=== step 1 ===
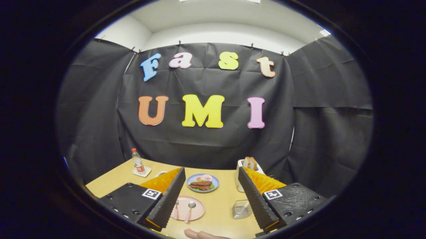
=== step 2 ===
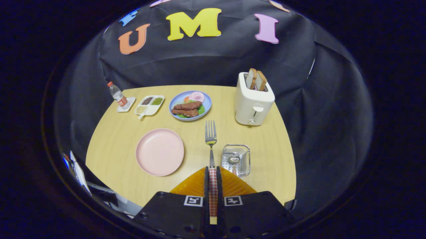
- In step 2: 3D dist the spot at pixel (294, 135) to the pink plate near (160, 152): 38.7 inches.
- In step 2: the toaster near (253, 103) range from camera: 13.4 inches.
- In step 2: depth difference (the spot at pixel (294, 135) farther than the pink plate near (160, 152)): 15.8 inches.
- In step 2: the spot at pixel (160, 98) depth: 21.4 inches.
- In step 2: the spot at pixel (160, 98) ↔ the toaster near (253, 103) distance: 19.6 inches.
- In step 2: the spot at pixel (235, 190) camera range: 3.1 inches.
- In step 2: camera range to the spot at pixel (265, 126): 17.9 inches.
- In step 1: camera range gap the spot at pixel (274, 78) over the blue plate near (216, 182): 10.3 inches.
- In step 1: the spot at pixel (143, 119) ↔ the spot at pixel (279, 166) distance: 56.8 inches.
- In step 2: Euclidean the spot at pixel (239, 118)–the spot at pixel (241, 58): 19.0 inches.
